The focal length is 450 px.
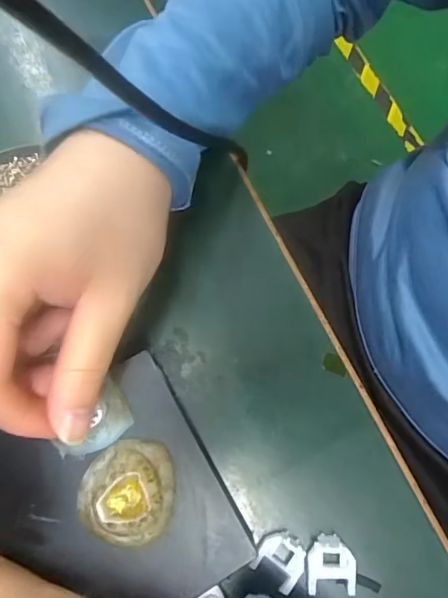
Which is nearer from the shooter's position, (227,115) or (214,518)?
(214,518)

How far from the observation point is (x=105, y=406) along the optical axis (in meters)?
0.202

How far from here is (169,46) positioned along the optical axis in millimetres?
207

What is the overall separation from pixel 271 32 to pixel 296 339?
0.245 metres

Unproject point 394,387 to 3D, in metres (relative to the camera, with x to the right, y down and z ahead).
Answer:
(0.140, 0.073, 0.366)

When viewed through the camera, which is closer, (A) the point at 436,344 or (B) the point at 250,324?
(A) the point at 436,344

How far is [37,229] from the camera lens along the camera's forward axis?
15.9 cm

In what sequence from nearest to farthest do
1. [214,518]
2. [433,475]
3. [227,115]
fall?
1. [214,518]
2. [227,115]
3. [433,475]

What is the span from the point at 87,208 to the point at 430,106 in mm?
1257

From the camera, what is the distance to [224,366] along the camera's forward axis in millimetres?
384

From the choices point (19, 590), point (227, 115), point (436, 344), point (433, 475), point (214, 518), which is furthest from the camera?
point (433, 475)

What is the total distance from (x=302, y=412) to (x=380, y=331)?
0.091 m

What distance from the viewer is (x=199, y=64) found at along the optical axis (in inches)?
8.31

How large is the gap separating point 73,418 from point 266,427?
204 mm

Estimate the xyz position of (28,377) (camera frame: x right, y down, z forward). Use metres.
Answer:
(-0.085, 0.034, 0.196)

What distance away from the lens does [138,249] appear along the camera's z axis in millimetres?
184

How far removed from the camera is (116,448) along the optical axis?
0.644ft

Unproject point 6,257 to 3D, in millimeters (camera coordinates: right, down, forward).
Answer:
(-73, -14, 153)

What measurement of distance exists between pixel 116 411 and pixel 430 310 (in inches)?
8.97

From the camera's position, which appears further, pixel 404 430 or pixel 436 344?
pixel 404 430

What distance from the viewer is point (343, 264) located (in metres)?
0.424

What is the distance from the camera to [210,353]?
389mm

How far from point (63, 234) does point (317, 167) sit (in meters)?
1.125
